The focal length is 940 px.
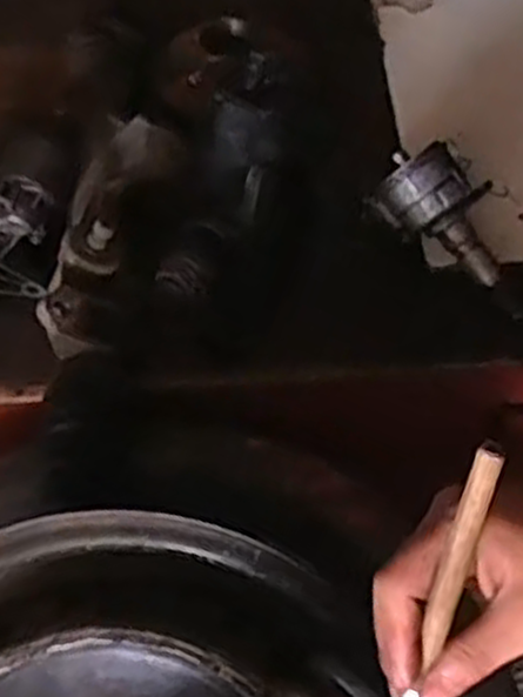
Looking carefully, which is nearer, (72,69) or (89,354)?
(89,354)

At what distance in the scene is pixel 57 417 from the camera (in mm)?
694

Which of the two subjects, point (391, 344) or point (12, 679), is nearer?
point (12, 679)

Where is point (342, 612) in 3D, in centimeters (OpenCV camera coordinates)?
(4.6, 15.2, 52.6)

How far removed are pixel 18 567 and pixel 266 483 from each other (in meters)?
0.214

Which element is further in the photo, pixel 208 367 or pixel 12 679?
pixel 208 367

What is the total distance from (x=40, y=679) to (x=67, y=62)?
0.565 m

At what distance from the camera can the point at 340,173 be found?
856 millimetres

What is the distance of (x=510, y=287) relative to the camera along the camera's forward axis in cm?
79.9

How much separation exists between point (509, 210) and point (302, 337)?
0.681ft

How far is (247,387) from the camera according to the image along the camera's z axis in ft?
2.518

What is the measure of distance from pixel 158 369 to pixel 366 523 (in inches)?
7.88

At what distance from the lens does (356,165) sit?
870 mm

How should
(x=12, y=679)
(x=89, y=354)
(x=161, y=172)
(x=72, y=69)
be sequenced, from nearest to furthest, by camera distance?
(x=12, y=679) < (x=89, y=354) < (x=161, y=172) < (x=72, y=69)

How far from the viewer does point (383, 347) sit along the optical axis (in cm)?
79.7

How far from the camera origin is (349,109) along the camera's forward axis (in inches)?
35.30

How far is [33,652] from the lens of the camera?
51.6cm

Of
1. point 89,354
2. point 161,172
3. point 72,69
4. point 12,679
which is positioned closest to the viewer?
point 12,679

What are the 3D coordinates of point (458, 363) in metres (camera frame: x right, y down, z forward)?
(0.170, 0.013, 0.797)

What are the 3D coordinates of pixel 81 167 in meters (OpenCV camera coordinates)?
(-0.149, -0.149, 0.813)

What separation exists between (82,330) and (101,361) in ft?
0.085

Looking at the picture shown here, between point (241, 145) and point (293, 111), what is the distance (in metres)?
0.098

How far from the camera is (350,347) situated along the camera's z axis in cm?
79.3
